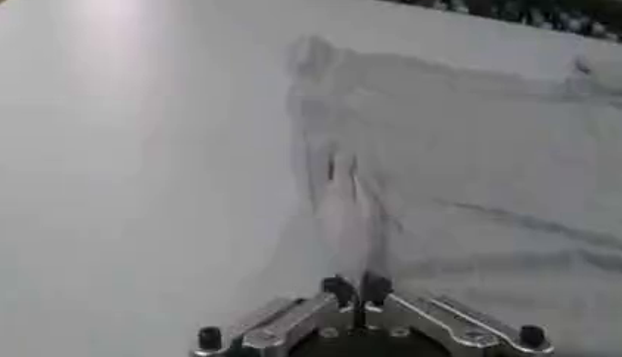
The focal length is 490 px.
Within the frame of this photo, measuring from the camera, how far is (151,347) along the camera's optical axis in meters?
0.208

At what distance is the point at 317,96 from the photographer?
402 millimetres

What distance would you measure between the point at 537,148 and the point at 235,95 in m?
0.249

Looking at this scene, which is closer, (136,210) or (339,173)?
(136,210)

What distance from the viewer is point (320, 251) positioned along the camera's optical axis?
0.266 meters

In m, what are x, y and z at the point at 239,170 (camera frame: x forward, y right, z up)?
(0.311, -0.045, 0.005)

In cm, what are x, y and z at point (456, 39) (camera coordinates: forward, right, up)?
(56.7, 17.3, 16.6)

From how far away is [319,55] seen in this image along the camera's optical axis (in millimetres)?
465

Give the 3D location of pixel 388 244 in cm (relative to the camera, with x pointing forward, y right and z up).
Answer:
(26.3, 4.2, -3.5)

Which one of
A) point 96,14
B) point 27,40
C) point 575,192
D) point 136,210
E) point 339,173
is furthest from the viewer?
point 96,14

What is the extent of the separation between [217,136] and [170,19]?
0.204 meters

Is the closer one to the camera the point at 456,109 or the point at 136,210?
the point at 136,210

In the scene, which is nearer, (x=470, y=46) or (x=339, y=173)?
(x=339, y=173)

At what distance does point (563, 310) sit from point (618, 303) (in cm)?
3.7

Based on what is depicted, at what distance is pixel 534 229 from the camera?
29.7 cm

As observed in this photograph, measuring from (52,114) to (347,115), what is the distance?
8.22 inches

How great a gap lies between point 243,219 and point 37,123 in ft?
0.510

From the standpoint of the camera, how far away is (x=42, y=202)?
0.262 metres

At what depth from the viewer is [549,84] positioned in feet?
1.639

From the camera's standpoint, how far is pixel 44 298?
218mm

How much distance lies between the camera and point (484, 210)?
0.308 metres

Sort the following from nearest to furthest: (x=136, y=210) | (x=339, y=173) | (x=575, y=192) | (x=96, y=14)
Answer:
1. (x=136, y=210)
2. (x=339, y=173)
3. (x=575, y=192)
4. (x=96, y=14)

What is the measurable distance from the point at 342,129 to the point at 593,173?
201mm
